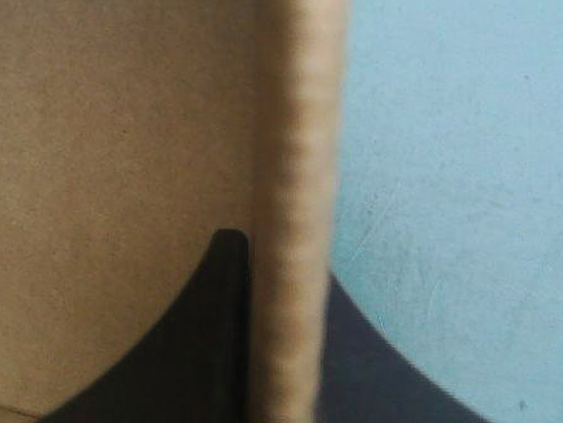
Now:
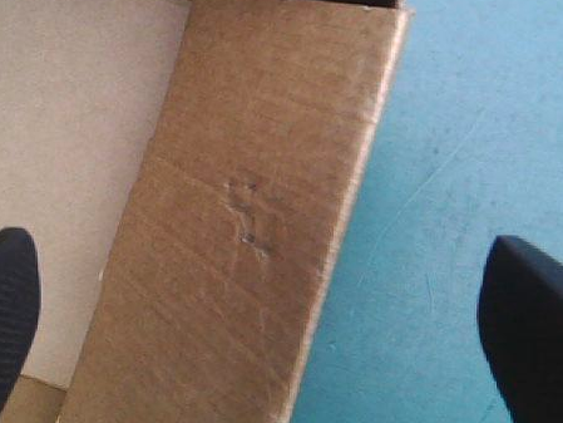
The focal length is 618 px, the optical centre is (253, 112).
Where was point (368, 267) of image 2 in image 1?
hidden
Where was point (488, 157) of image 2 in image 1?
[409, 213]
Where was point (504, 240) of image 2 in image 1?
on the gripper
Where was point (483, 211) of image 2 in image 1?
[413, 256]
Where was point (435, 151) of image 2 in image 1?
[370, 213]
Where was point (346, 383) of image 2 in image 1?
hidden
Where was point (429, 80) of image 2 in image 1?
[357, 161]
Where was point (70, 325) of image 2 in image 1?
hidden
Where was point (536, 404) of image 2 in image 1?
on the gripper
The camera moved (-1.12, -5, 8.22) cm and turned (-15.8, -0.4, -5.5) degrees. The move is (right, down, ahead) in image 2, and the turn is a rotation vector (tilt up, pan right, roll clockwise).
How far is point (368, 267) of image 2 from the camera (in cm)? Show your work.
Same point in image 1: hidden, so can't triangulate
Estimated depth: about 26.3 cm
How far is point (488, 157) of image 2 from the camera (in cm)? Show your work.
Same point in image 1: (409, 213)
Lens distortion: small
Corrected for the turn = (409, 213) rotated by (15.8, 0.4, 5.5) degrees = (410, 56)
Parallax in y = 56 - 157 = -101 px
Pixels from centre = 56 - 112 = -56 px
Depth = (focal length * move down - pixels from centre * move ahead) / parallax = (618 * (-5) - (-56) * 8.22) / (-101) = (-3090 - (-460.32)) / (-101) = -2629.68 / (-101) = 26.0 cm
